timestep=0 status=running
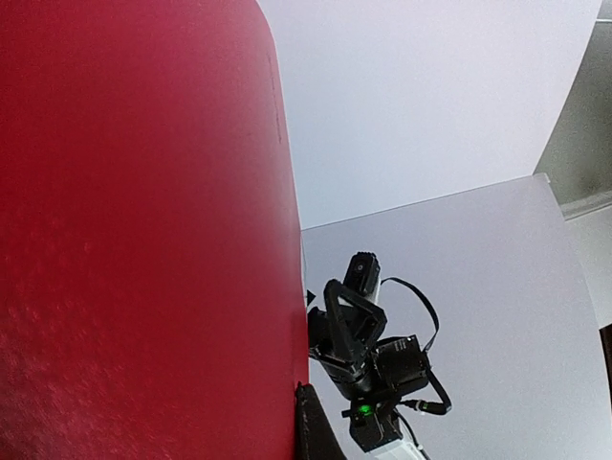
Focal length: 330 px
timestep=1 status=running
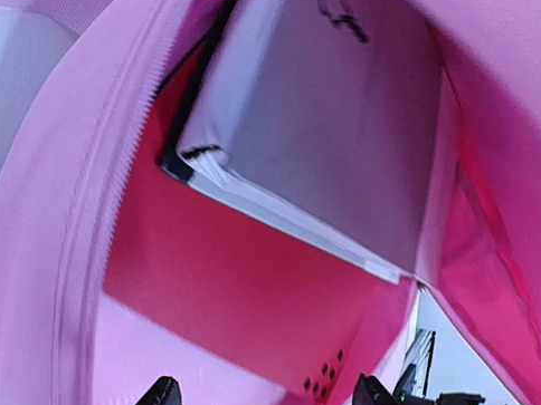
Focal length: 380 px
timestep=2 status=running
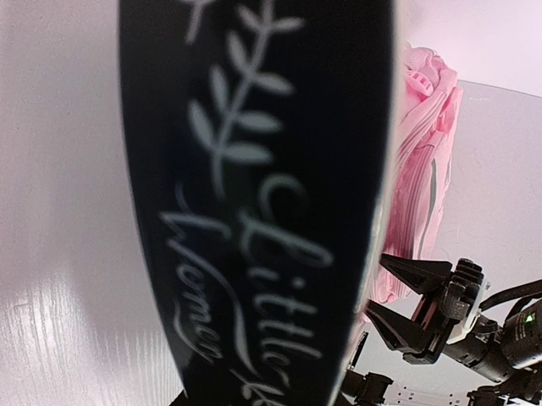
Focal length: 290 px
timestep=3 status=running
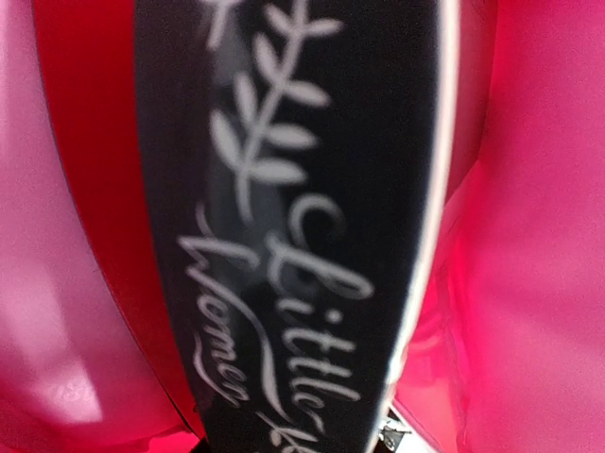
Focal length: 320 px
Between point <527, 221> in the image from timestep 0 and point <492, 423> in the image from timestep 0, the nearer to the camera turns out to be point <492, 423> in the image from timestep 0.
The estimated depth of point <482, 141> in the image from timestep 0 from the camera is 25.3 inches.
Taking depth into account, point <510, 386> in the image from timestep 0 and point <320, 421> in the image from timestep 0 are 32.8 inches apart.
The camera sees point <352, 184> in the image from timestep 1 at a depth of 5.9 inches.
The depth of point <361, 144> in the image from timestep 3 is 1.7 inches.
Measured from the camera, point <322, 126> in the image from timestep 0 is 22.4 inches away.
